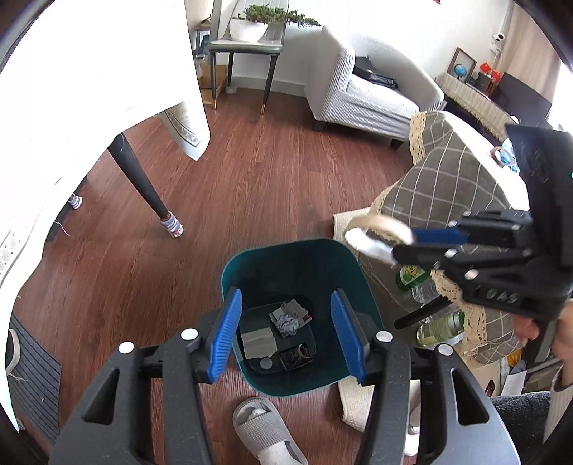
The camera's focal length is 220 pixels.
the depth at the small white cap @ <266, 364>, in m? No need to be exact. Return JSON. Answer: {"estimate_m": 0.46}
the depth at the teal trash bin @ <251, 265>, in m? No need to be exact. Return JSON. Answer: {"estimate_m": 0.37}
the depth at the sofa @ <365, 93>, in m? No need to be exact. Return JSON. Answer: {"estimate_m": 0.86}
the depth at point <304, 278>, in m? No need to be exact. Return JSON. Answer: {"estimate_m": 0.48}
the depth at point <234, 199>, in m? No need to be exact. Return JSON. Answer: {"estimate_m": 0.76}
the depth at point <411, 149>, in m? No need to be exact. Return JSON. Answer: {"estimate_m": 0.36}
